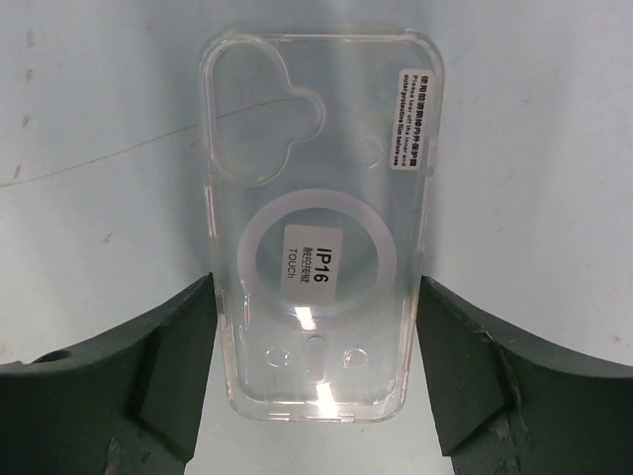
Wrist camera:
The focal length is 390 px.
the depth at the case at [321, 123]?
12.5cm, roughly.
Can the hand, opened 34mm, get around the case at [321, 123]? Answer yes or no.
no
